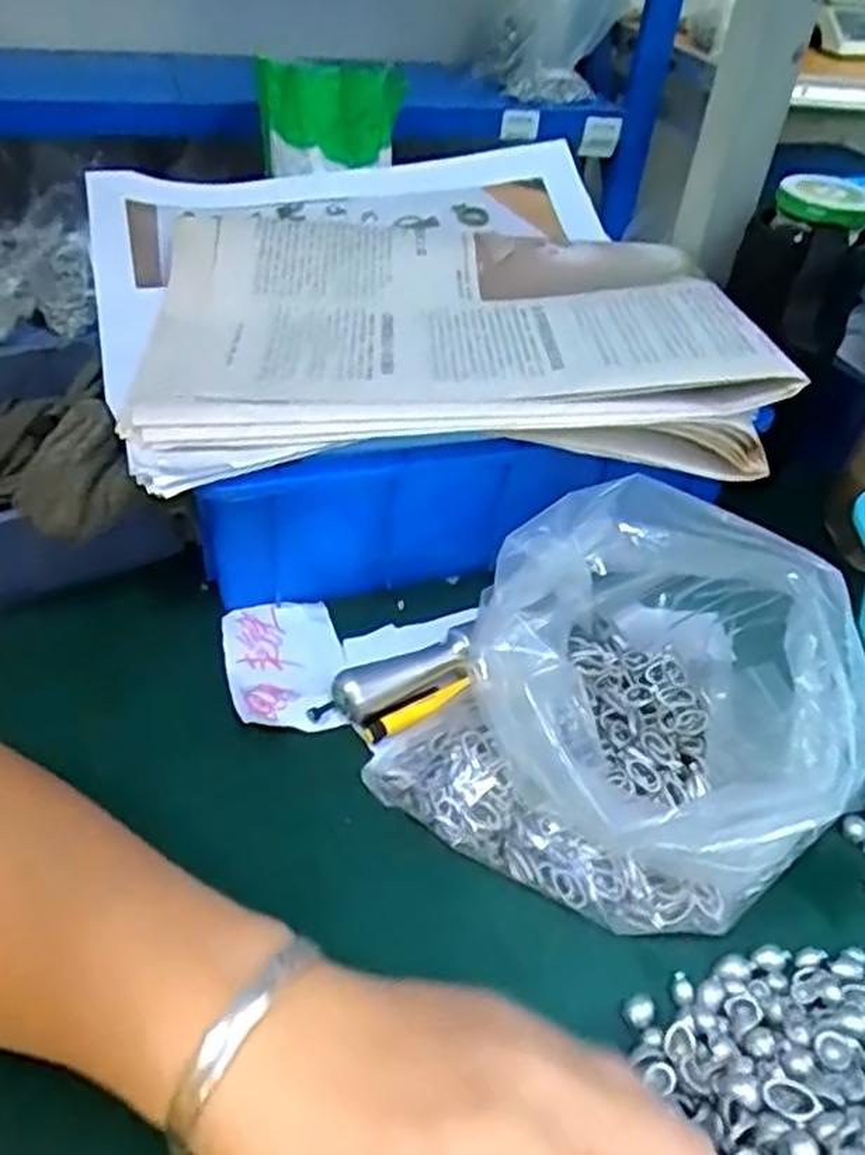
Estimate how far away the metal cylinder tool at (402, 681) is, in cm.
38.3
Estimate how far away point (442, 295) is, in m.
0.427
